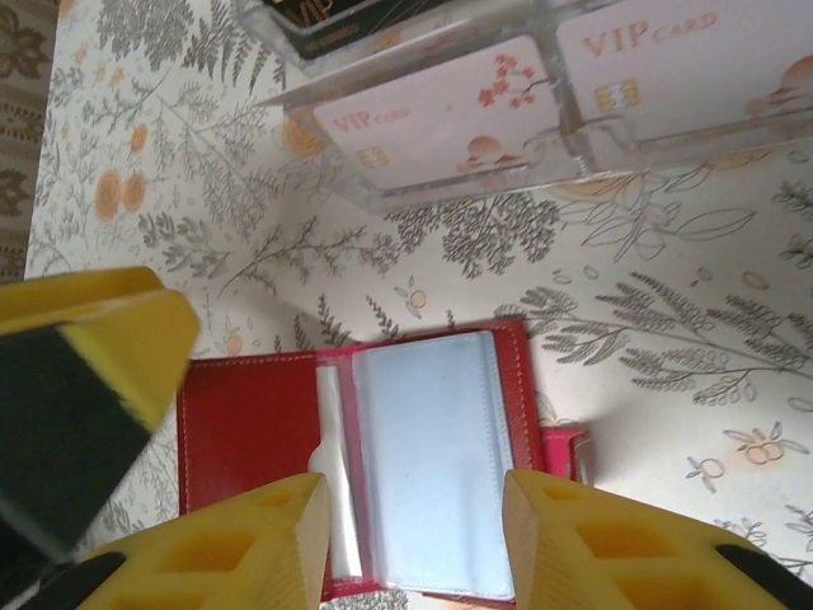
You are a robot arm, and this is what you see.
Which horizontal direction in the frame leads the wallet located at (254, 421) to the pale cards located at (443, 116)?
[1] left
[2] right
[2] right
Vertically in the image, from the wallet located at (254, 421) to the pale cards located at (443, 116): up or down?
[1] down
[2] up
[2] up
